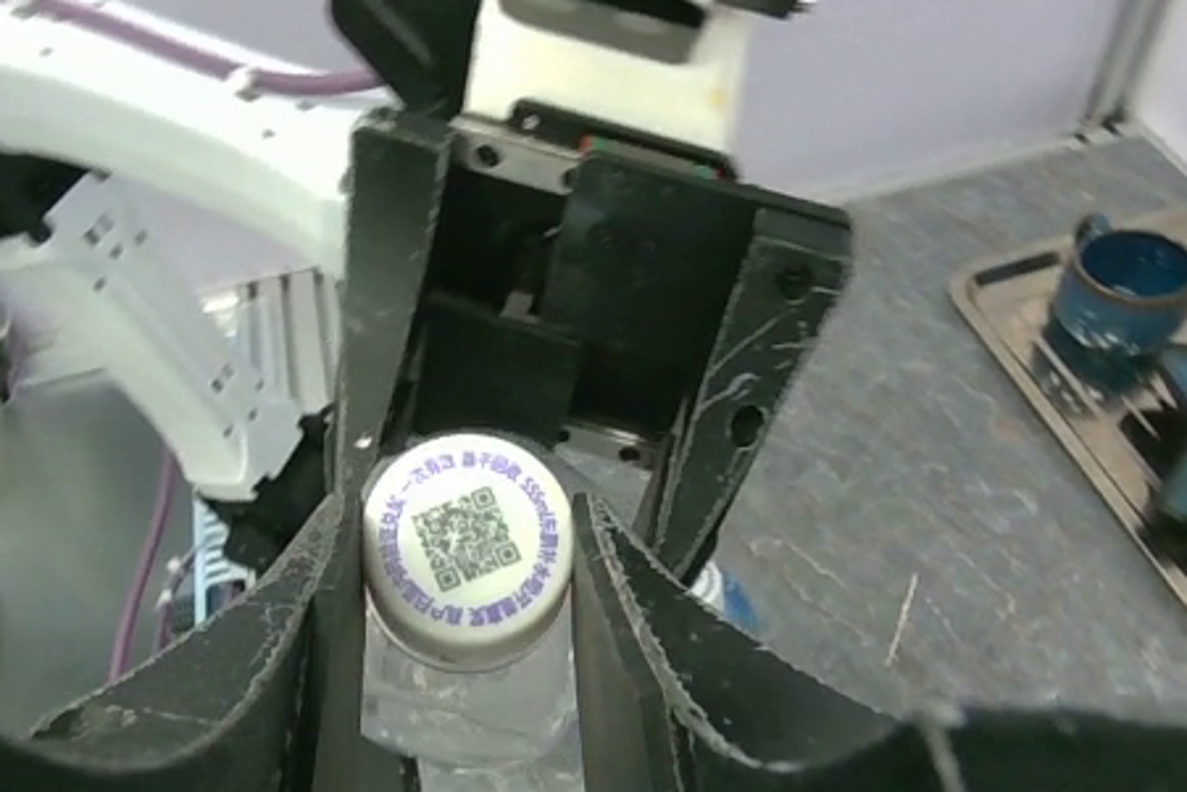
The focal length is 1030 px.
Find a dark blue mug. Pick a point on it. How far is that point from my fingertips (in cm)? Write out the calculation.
Where the fingertips would meet: at (474, 524), depth ~ 14.9 cm
Dark blue mug: at (1127, 288), depth ~ 73.9 cm
Ahead = object depth - fingertip depth = 73.9 - 14.9 = 59.0 cm
Right of the fingertips ~ 46.6 cm
Down from the fingertips ~ -8.8 cm
Distance = sqrt(ahead**2 + right**2 + down**2) = sqrt(59.0**2 + 46.6**2 + (-8.8)**2) = 75.7 cm
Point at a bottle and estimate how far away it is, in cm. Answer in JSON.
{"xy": [467, 511], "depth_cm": 13.6}
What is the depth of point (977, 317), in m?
0.779
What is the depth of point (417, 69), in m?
0.302
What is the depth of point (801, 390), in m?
0.762
